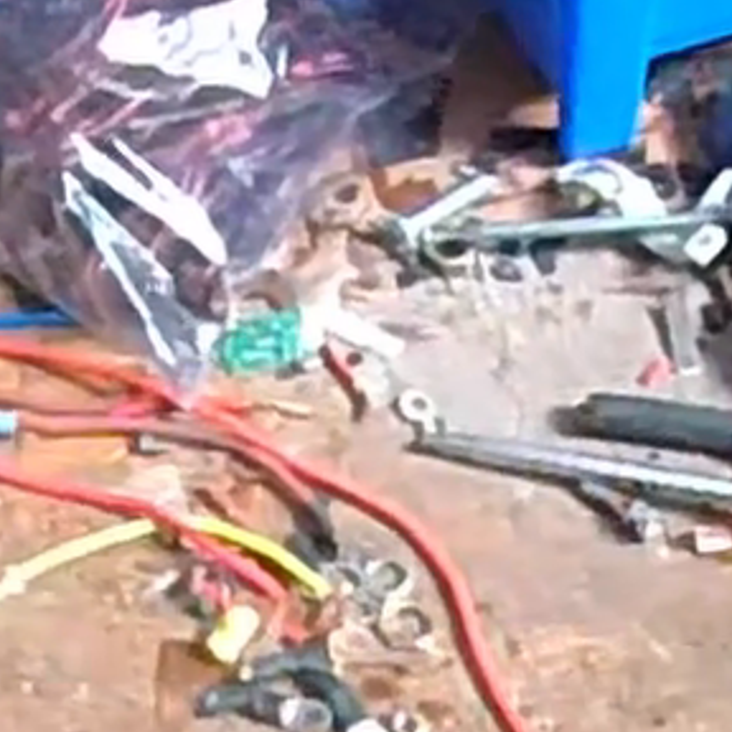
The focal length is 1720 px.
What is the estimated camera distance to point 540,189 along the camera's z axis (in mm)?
529

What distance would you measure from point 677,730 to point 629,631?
0.093 ft

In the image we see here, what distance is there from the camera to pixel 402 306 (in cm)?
49.8

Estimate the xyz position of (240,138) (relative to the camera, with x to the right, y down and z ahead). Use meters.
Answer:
(-0.037, -0.066, 0.500)

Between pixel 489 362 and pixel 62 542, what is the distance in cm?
13.1

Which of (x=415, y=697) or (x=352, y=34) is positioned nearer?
(x=415, y=697)

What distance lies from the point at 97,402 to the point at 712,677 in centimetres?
17.9

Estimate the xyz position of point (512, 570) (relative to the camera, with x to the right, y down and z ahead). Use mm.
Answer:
(37, 52, 442)

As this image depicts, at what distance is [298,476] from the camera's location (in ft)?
1.496

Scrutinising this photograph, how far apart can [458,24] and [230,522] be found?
0.188 meters

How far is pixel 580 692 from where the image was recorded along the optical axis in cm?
42.1

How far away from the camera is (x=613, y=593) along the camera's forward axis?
0.439 metres

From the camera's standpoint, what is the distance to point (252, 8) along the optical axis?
485mm

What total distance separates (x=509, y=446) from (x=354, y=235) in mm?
86

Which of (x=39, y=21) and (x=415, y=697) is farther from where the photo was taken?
(x=39, y=21)

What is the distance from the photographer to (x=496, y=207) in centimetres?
52.4

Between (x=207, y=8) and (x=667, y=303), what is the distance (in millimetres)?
156

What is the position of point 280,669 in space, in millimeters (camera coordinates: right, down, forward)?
(-21, 74, 419)

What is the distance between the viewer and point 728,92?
541 mm

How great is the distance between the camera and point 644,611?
0.436 m
